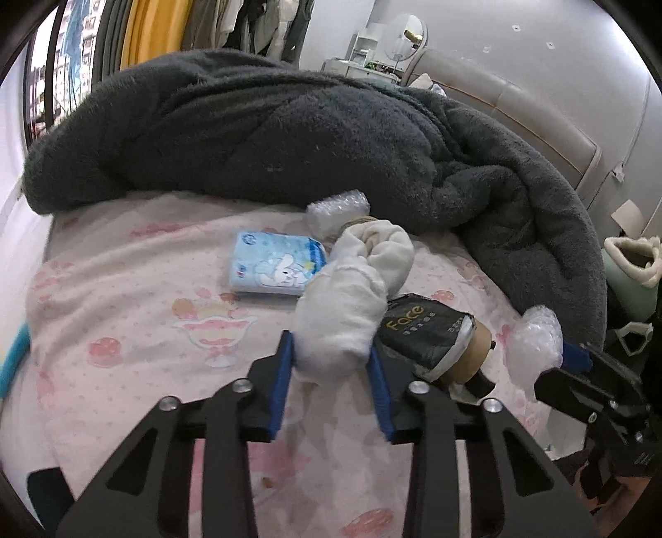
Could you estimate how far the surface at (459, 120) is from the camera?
It's roughly 30.0 centimeters from the lens.
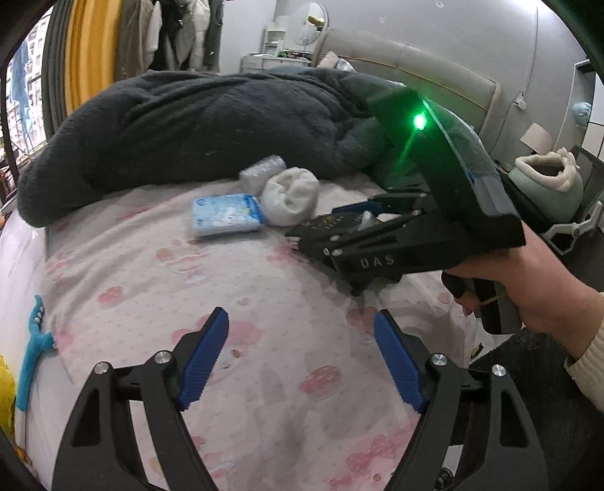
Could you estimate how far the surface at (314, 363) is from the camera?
It's roughly 14.3 centimeters from the lens.
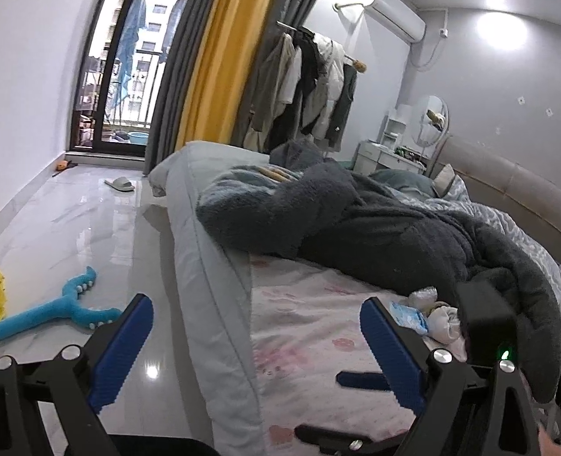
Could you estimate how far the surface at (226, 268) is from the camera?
It's roughly 42.4 centimeters from the lens.
